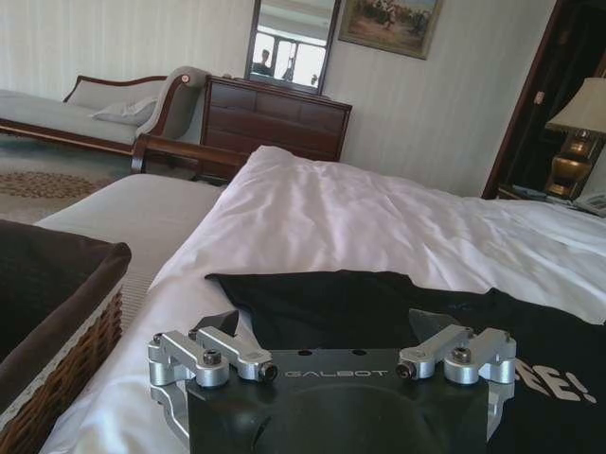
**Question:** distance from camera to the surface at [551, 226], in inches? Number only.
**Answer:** 50.9

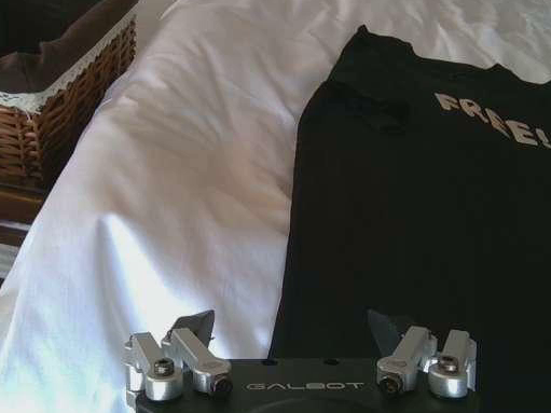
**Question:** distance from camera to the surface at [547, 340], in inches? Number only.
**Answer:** 12.7

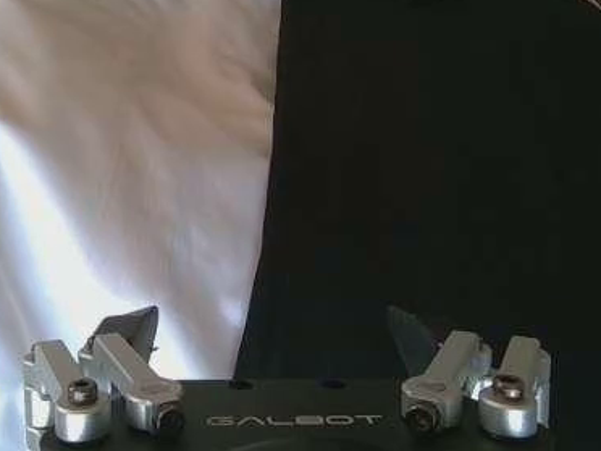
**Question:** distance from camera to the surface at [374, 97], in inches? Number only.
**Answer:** 14.7

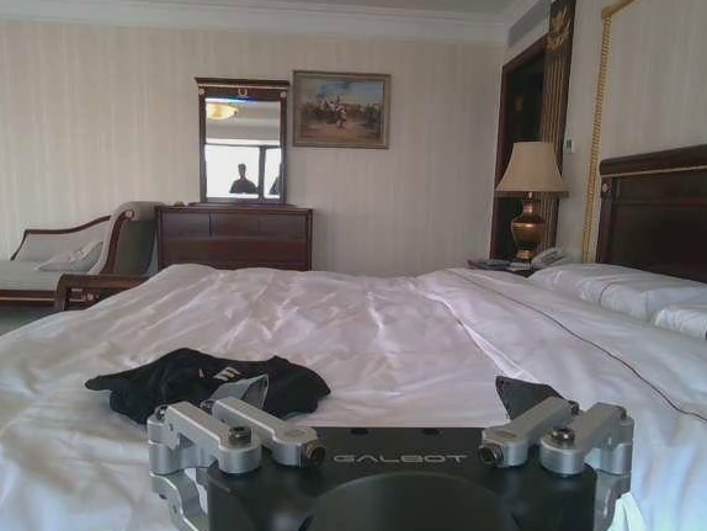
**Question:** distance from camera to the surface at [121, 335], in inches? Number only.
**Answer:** 43.7

